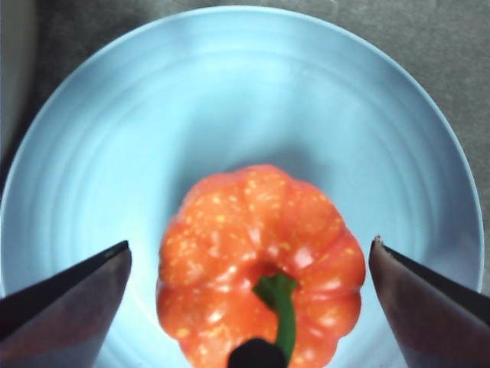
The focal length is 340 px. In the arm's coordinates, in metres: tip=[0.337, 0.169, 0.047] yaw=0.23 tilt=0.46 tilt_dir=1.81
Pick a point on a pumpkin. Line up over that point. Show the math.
Pumpkin: at (264, 294)
Where the gripper would land: (250, 249)
Offset right in the picture ~ 0.004 m
Offset up in the picture ~ -0.009 m
Picture right, in the arm's axes = (cos(yaw), sin(yaw)) = (cos(0.23), sin(0.23)) = (0.974, 0.228)
Picture up, in the arm's axes = (-sin(yaw), cos(yaw)) = (-0.228, 0.974)
Move = offset right * picture right + offset up * picture up = 0.004 * (0.974, 0.228) + (-0.009) * (-0.228, 0.974) = (0.006, -0.008) m
Goal = tip + move = (0.337, 0.169) + (0.006, -0.008) = (0.343, 0.161) m
Length of the move = sqrt(0.006**2 + (-0.008)**2) = 0.010 m
Lined up to begin with (within 0.02 m)? 0.010 < 0.02, so yes
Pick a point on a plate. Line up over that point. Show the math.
Plate: at (100, 138)
Where the gripper would land: (250, 249)
Offset right in the picture ~ -0.070 m
Offset up in the picture ~ 0.047 m
Picture right, in the arm's axes = (cos(yaw), sin(yaw)) = (cos(0.23), sin(0.23)) = (0.974, 0.228)
Picture up, in the arm's axes = (-sin(yaw), cos(yaw)) = (-0.228, 0.974)
Move = offset right * picture right + offset up * picture up = -0.070 * (0.974, 0.228) + 0.047 * (-0.228, 0.974) = (-0.079, 0.030) m
Goal = tip + move = (0.337, 0.169) + (-0.079, 0.030) = (0.258, 0.199) m
Length of the move = sqrt((-0.079)**2 + 0.030**2) = 0.085 m
Lined up to begin with (within 0.02 m)? 0.085 >= 0.02, so no
